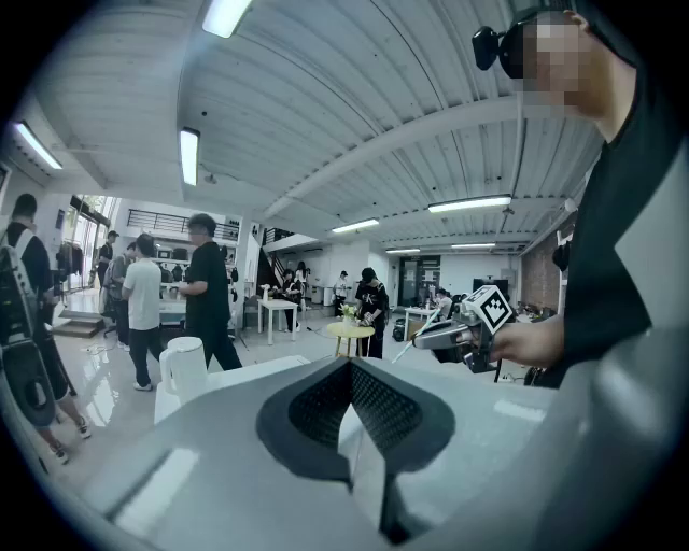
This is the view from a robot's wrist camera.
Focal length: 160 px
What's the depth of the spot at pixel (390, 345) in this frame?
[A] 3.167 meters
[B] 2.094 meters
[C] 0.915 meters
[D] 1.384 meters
A

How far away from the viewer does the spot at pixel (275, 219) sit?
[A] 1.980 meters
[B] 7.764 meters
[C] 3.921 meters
C

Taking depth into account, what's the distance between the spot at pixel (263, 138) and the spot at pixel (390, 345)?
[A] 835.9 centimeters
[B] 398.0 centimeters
B

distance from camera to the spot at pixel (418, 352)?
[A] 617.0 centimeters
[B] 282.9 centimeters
B

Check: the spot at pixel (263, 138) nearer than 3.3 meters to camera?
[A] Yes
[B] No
A

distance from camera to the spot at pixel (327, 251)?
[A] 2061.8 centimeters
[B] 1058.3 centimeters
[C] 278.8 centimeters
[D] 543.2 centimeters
D

